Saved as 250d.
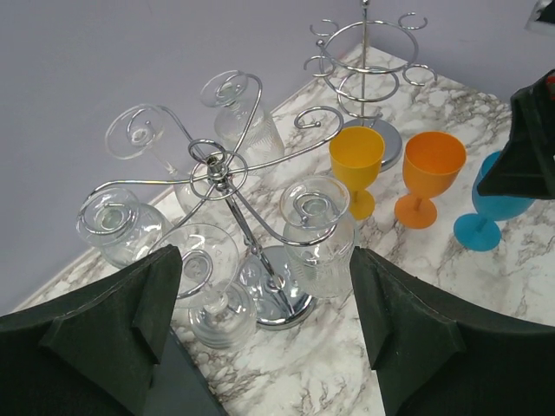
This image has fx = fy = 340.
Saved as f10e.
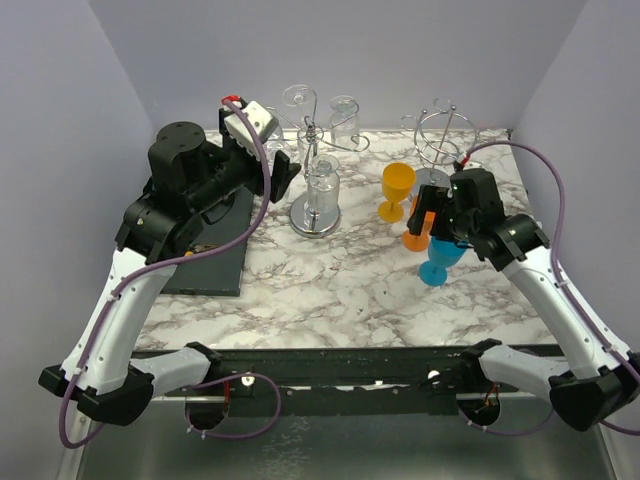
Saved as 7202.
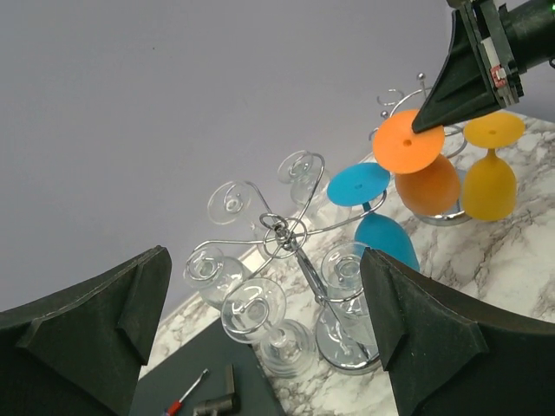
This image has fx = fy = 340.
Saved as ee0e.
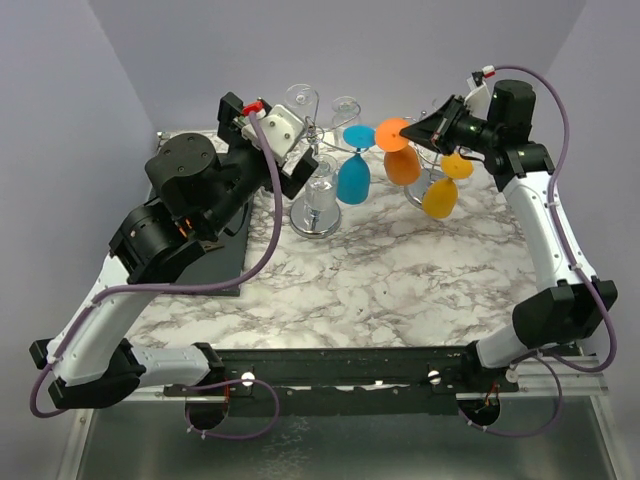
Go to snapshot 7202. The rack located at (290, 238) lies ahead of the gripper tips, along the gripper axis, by 0.16 m.
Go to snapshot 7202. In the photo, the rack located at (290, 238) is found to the right of the gripper.
